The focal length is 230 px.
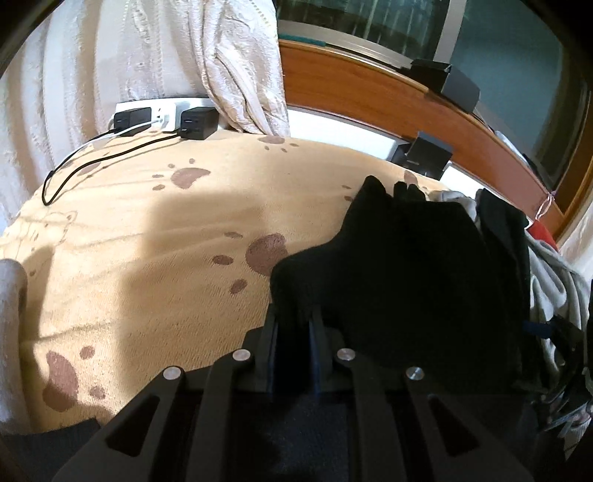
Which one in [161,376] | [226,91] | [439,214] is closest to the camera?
[161,376]

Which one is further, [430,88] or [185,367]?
[430,88]

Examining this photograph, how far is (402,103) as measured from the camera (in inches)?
11.15

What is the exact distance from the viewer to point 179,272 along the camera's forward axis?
142 mm

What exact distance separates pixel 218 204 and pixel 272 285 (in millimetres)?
103

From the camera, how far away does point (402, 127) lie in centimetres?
31.8

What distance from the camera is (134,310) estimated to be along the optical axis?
11.5 cm

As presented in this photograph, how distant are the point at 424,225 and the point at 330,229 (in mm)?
85

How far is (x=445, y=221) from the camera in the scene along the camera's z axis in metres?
0.162

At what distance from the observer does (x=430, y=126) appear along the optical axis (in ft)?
0.992

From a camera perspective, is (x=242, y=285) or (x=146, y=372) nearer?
(x=146, y=372)

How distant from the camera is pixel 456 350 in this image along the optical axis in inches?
4.71

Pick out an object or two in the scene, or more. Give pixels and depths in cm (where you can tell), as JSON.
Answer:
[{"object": "pale curtain", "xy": [148, 48]}, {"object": "black knit garment", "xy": [408, 267], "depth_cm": 15.6}, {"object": "black box", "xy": [426, 156], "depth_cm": 32.4}]

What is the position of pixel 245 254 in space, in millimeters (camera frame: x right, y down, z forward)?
(-34, 1, 164)

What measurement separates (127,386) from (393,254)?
19.9 centimetres

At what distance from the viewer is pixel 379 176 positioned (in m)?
0.307

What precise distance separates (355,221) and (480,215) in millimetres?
199

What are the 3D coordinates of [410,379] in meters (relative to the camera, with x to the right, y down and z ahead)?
(0.040, 0.043, 0.060)
